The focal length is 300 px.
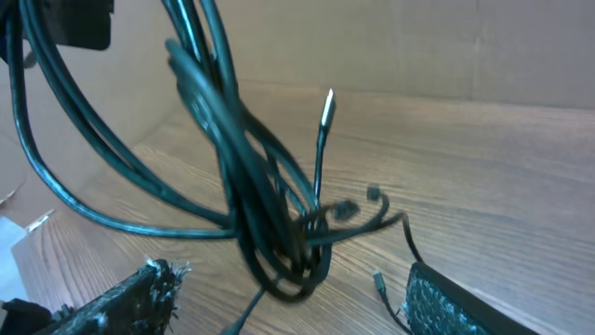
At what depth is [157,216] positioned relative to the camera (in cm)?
67.5

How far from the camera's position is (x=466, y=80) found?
582mm

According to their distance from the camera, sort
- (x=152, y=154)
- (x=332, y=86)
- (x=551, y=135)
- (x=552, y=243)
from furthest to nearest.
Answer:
(x=152, y=154) → (x=332, y=86) → (x=551, y=135) → (x=552, y=243)

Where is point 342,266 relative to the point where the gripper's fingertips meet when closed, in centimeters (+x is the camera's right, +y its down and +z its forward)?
(7.0, 11.3, 34.8)

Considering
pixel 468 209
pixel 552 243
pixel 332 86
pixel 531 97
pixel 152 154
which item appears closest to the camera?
pixel 552 243

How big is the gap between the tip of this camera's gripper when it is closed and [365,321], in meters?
0.341

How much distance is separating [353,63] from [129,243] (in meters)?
0.646

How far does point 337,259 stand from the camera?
454mm

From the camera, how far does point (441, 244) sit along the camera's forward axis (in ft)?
1.370

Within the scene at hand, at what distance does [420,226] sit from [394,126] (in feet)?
0.805

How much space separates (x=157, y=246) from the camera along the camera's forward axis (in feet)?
1.989

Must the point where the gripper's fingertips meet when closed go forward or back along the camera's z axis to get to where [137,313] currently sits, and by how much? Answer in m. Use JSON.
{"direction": "back", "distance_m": 0.026}

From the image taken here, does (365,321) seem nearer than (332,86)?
Yes

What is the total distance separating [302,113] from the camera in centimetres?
77.4

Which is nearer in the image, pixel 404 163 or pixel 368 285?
pixel 368 285

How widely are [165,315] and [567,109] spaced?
2.181 ft

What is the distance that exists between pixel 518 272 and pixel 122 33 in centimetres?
106.5

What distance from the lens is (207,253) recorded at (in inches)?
21.58

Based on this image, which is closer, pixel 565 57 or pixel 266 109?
pixel 565 57

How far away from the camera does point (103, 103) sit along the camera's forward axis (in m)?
0.885

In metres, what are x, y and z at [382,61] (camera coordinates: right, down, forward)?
(0.194, -0.231, 0.668)

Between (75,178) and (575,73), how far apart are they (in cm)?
116.2

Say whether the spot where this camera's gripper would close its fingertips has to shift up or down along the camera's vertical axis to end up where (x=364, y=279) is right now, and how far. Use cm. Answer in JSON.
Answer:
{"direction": "down", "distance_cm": 12.3}

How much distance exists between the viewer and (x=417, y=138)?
22.62 inches

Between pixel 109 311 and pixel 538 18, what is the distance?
61.5 centimetres

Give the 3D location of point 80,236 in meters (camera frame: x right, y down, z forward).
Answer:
(-0.516, 0.170, 0.718)

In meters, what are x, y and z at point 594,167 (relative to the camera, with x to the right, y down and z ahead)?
(0.421, 0.003, 0.421)
